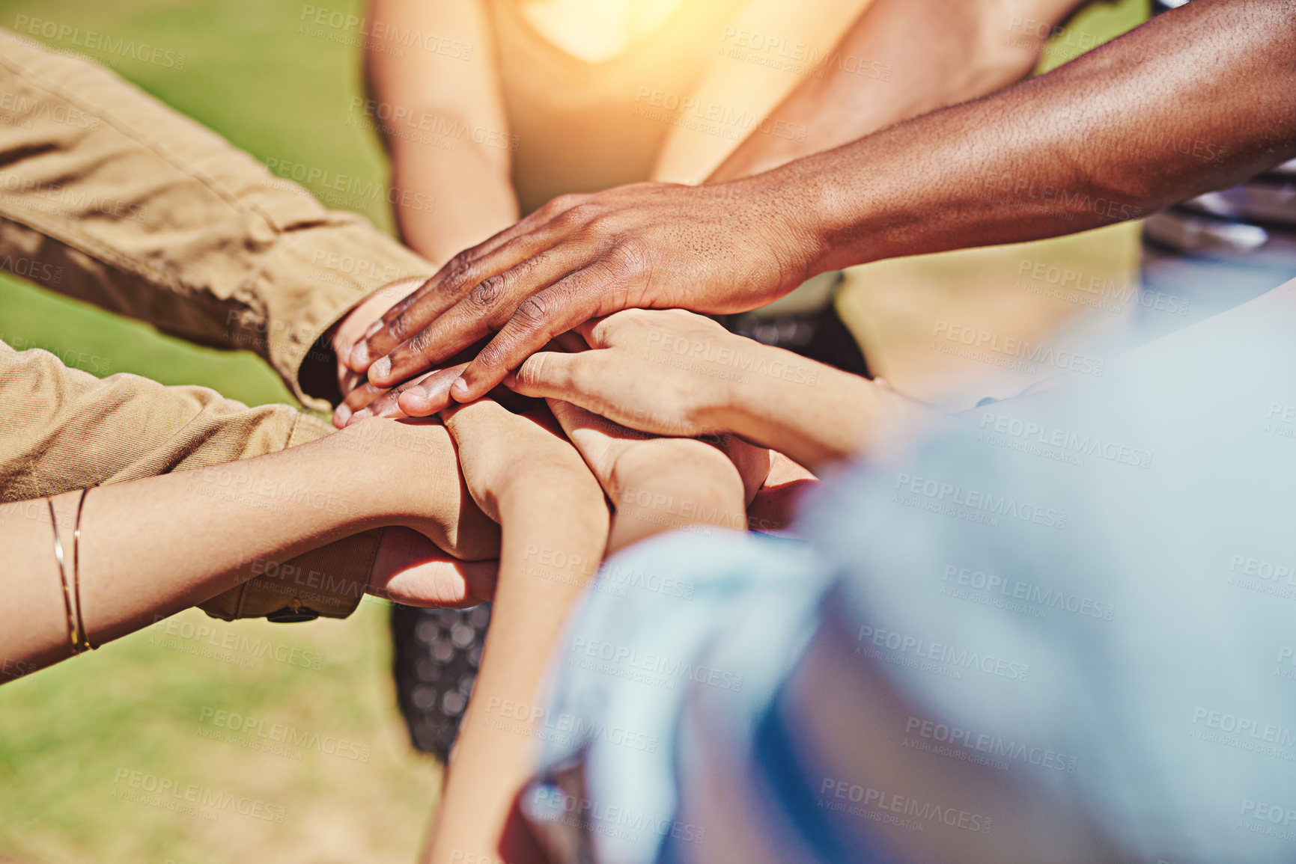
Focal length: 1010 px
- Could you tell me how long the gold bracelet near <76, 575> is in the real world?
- 6.3 cm
